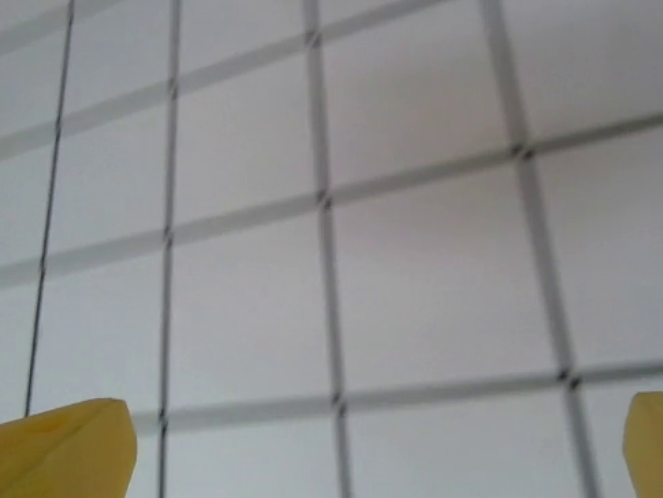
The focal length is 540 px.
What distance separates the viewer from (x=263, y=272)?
282 millimetres

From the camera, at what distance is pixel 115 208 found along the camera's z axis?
0.34 m

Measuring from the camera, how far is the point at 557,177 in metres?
0.23

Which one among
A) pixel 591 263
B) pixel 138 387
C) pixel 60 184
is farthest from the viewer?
pixel 60 184

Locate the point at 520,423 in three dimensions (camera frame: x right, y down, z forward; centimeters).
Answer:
(7.5, 6.9, 21.3)

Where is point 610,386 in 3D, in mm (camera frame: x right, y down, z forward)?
(107, 53, 202)

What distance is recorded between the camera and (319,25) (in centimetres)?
30.6

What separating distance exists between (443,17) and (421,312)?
15.3 cm

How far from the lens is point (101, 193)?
348 mm

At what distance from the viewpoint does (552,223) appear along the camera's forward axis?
8.87 inches

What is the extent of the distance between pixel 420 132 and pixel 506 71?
1.96 inches

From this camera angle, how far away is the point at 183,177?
0.32 m

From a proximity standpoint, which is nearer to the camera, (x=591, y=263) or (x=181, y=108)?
(x=591, y=263)

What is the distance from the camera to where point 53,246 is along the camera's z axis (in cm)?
35.4

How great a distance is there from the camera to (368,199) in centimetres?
26.6

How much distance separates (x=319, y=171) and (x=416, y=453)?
0.14m

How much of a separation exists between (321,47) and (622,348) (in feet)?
0.71

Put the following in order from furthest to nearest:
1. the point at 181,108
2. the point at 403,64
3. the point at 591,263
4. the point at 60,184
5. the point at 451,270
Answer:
1. the point at 60,184
2. the point at 181,108
3. the point at 403,64
4. the point at 451,270
5. the point at 591,263

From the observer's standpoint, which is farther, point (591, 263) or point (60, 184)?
point (60, 184)

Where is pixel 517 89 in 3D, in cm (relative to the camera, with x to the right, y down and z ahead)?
(8.8, -7.5, 24.6)

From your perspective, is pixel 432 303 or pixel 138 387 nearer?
pixel 432 303

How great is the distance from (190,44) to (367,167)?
0.528ft

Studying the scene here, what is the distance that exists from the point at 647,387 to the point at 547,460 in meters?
0.05
